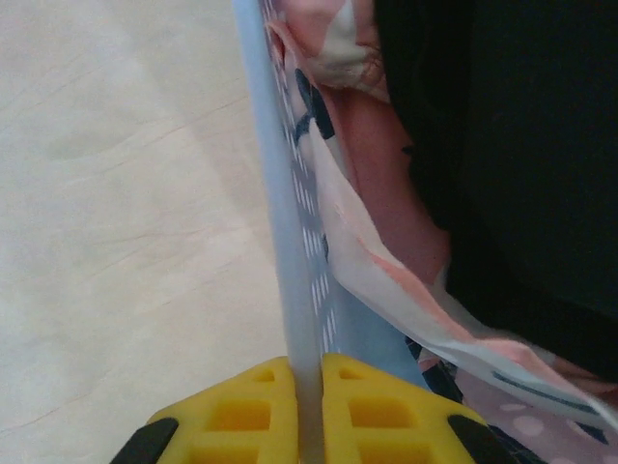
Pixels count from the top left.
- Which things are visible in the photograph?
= A light blue basket, assorted fabrics, yellow gripper fingers and a pale surface
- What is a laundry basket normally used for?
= Holding and carrying clothes
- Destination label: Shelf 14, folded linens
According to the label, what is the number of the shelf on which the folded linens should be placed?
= The folded linens should be placed on shelf 14.
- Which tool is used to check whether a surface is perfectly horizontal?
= A spirit level
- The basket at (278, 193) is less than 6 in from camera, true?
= Yes.
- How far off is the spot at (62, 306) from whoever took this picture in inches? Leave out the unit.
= 7.1
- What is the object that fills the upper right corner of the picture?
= Black fabric
